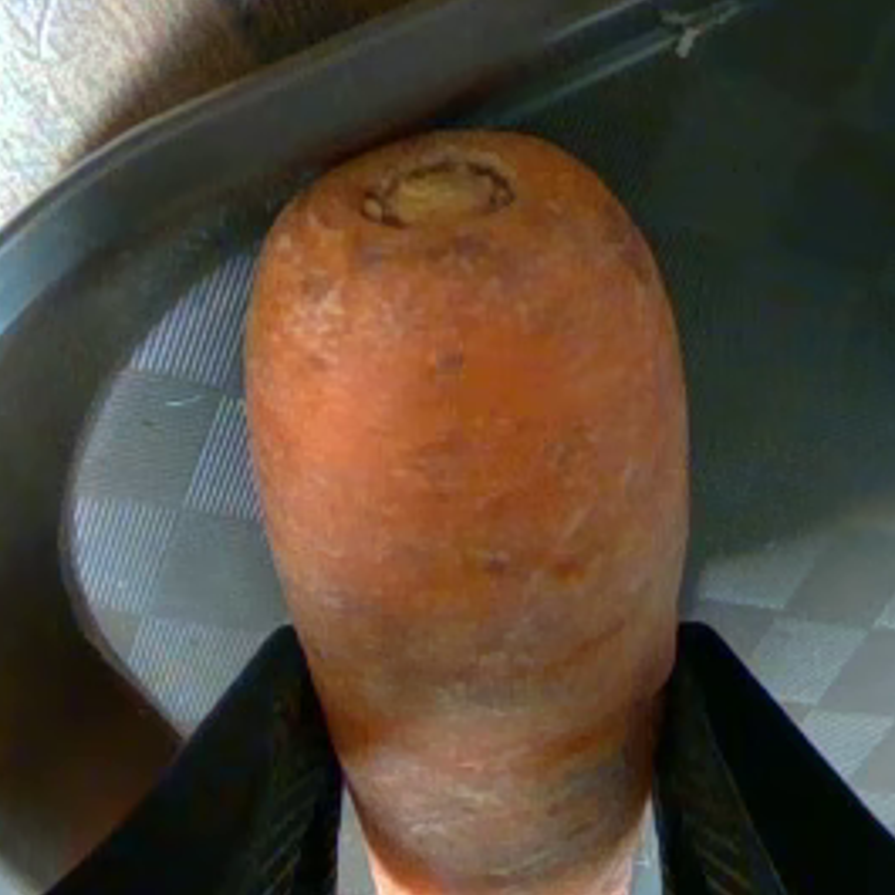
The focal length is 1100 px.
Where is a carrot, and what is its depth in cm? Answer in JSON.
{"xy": [464, 332], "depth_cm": 6.3}
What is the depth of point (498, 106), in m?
0.078
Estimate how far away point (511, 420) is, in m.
0.064
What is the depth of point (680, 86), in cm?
8.2
